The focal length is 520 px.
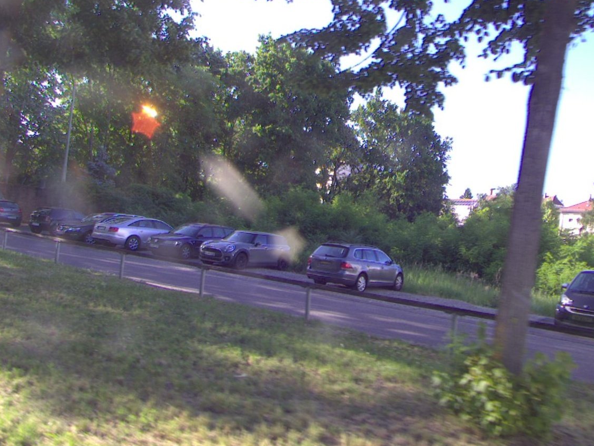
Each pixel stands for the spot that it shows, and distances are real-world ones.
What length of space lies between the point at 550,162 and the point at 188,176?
56015 mm

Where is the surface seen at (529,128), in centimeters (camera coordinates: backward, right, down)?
(-421, 193, -75)

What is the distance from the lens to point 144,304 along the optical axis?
27.9 ft

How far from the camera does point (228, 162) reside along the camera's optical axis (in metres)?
67.0

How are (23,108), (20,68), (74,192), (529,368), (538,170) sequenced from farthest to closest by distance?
(23,108) → (74,192) → (20,68) → (529,368) → (538,170)

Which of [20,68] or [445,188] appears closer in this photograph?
[20,68]

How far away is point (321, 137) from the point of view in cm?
5443

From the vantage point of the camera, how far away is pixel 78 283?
32.8ft

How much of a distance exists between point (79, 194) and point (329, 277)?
23.1 metres

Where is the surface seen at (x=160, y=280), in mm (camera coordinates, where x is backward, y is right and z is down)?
(-13868, -3506, 1447)

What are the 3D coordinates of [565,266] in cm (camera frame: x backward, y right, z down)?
(-2146, 1160, 177)

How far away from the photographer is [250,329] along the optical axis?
751 centimetres

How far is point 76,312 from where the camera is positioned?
7414mm

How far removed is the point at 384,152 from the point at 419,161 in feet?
19.1

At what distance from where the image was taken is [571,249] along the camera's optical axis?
23210 millimetres

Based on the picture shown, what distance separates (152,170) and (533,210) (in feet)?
168

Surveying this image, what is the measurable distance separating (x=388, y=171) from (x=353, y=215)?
42204mm

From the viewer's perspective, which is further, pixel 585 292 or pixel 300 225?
pixel 300 225

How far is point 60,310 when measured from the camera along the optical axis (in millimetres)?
7417

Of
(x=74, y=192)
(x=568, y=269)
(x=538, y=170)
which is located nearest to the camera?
(x=538, y=170)

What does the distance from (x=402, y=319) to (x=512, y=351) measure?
759cm

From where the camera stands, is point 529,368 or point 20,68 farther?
point 20,68

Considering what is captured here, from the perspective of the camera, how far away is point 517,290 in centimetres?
416
